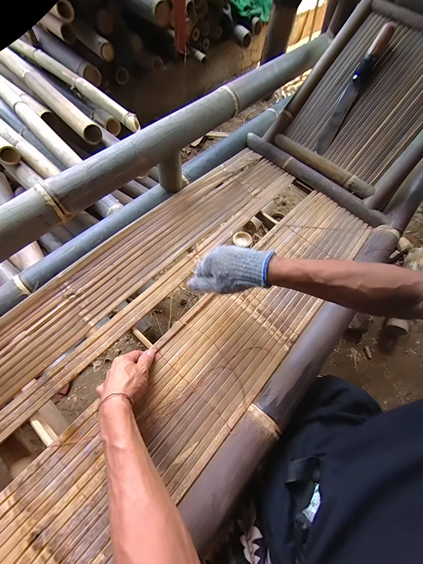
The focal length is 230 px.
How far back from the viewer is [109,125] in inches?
31.58

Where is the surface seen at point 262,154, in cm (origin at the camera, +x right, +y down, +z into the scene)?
(15.9, -39.4, 72.5)

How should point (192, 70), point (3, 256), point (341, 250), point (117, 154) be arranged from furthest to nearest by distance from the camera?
point (192, 70) → point (341, 250) → point (117, 154) → point (3, 256)

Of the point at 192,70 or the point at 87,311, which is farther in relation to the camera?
the point at 192,70

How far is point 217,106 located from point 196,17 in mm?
830

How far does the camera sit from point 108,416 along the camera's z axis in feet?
1.016

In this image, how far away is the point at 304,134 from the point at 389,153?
230 millimetres

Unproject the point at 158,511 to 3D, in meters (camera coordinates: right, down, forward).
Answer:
(-0.055, 0.237, 0.242)

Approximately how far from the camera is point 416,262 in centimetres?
92.1

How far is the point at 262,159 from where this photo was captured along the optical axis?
728 millimetres

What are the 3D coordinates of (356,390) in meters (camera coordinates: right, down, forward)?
(0.277, 0.208, 0.448)

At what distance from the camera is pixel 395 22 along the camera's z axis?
59.4 centimetres

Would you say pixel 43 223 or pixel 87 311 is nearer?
pixel 43 223

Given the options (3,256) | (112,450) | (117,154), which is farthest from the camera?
(117,154)

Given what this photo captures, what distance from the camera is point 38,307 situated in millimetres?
463

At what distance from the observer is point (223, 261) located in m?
0.358

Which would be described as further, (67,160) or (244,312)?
(67,160)

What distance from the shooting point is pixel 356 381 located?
77.0 centimetres

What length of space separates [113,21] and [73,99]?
37.1 cm

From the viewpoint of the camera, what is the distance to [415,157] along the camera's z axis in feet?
2.116

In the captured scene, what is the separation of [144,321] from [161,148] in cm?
48.9

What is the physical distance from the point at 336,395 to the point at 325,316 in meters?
0.150

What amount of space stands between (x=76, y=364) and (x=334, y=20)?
1.166 m
